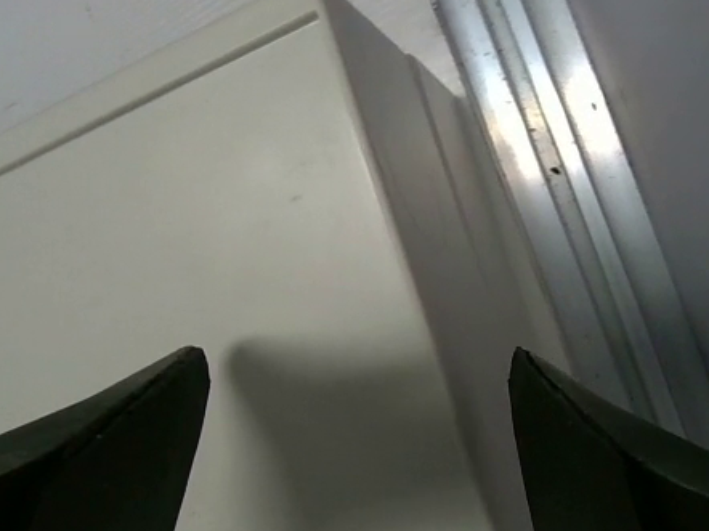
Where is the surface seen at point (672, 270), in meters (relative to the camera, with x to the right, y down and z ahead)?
(0.146, 0.002, 0.281)

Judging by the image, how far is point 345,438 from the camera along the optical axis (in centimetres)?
14.5

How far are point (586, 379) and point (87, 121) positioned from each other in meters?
0.241

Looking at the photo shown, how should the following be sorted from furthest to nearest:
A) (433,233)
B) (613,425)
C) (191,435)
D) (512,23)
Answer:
(512,23), (433,233), (191,435), (613,425)

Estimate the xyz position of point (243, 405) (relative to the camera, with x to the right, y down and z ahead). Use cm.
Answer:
(-2.7, 3.4, 15.4)

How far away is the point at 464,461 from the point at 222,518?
0.222 ft

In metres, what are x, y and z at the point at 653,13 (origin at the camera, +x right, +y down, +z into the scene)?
(0.128, -0.108, 0.265)

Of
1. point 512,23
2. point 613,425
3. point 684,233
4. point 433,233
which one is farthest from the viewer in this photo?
point 512,23

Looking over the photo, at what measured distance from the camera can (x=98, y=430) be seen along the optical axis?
0.307ft

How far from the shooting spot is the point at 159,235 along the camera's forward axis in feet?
0.520

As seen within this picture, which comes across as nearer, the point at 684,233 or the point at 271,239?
the point at 271,239

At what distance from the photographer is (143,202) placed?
0.523 ft

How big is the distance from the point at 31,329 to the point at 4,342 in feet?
0.037

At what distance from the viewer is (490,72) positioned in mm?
300

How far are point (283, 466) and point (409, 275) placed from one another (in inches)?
2.26

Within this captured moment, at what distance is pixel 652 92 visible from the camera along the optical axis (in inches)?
10.61

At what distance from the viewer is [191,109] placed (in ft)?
0.497

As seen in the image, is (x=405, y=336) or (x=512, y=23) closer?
(x=405, y=336)

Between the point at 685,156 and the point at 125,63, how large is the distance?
284mm

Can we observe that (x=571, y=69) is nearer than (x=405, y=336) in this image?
No

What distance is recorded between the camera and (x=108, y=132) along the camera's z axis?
0.532ft

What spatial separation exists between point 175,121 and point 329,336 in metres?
0.064

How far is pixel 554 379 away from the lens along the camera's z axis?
11.7 cm
